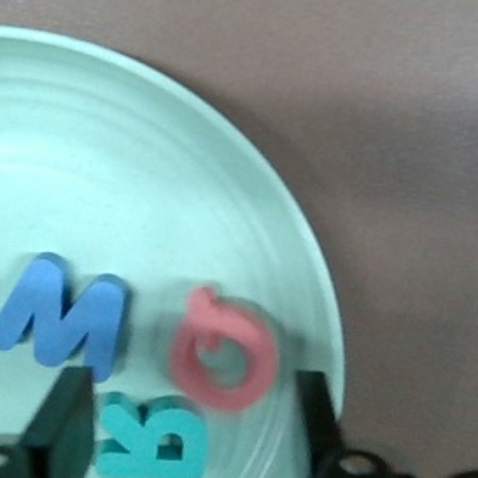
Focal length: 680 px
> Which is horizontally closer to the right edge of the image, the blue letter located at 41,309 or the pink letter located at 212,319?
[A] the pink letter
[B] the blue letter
[A]
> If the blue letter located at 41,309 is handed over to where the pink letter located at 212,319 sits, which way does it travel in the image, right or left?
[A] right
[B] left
[A]
